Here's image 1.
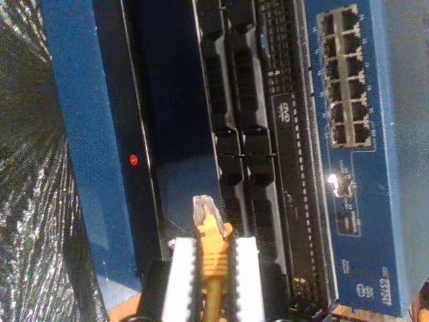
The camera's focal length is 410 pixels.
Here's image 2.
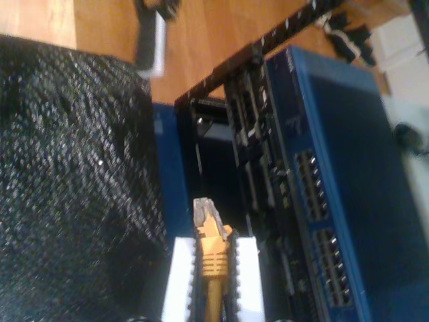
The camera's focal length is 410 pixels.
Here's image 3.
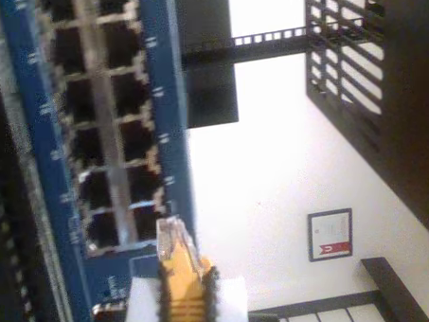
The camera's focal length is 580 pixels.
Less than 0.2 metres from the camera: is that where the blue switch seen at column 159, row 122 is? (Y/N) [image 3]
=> Y
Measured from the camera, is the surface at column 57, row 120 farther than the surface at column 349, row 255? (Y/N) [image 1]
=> Y
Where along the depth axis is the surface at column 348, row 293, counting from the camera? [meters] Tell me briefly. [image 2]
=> It's 0.458 metres away.
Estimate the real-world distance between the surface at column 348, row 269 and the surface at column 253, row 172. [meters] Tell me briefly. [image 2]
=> Around 0.175 metres, point to point.
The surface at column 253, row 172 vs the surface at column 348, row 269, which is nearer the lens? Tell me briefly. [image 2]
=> The surface at column 348, row 269.
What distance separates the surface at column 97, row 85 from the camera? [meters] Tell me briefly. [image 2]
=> 0.572 metres.
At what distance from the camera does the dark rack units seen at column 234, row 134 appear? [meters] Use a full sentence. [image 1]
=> The camera is 0.308 metres from the dark rack units seen at column 234, row 134.
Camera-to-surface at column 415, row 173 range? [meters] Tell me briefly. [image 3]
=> It's about 0.377 metres away.
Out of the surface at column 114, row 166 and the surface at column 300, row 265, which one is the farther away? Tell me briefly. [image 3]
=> That's the surface at column 300, row 265.
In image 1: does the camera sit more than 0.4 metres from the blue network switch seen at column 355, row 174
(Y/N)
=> N
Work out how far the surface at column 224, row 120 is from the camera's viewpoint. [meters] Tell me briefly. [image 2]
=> Looks like 0.738 metres.
